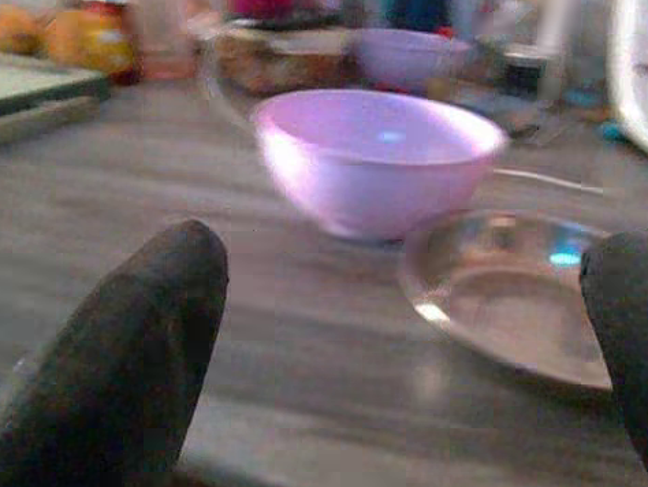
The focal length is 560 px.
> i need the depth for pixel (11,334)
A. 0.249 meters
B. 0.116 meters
A
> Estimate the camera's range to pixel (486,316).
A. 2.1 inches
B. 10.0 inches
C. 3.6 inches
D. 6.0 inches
B
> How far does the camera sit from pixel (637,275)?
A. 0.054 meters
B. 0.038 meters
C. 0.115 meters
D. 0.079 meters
D
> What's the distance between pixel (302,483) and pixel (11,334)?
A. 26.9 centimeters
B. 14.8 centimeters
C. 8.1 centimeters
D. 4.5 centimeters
B
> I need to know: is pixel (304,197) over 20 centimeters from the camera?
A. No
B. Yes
B
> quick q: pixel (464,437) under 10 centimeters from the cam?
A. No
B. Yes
A
